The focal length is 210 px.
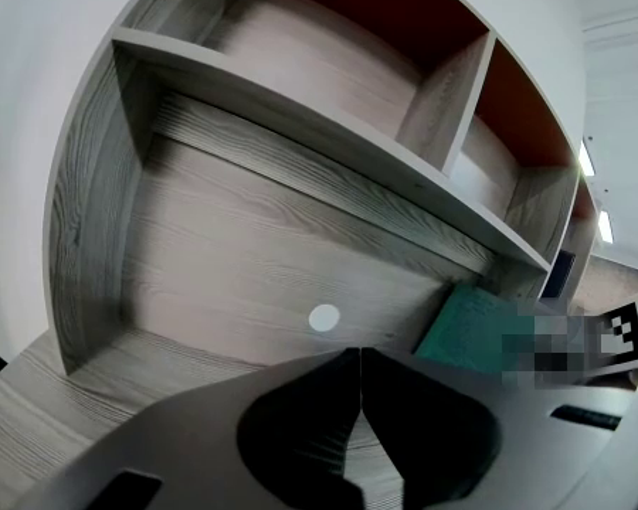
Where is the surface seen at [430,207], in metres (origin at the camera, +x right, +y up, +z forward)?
(0.151, 0.066, 0.263)

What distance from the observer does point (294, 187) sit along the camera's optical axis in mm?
262

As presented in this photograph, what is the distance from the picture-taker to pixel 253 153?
0.241 metres

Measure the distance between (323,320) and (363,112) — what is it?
31.3 cm

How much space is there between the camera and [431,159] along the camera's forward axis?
0.179m

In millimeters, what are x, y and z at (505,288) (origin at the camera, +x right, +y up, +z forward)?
(348, -68, 311)

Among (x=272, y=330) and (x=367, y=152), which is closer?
(x=367, y=152)

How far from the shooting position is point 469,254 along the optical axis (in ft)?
1.099

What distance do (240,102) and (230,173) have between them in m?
0.091

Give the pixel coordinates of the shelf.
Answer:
(289, 132)

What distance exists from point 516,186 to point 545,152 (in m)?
0.103

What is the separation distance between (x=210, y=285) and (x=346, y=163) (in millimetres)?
239

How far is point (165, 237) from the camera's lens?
258 mm

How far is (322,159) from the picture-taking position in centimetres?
25.0

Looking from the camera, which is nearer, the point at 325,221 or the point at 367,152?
the point at 367,152

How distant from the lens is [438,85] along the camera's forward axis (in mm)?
198

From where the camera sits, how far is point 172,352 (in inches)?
11.72

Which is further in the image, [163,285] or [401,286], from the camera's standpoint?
[401,286]

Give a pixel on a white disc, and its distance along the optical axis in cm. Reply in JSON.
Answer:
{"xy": [322, 316], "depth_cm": 32.9}
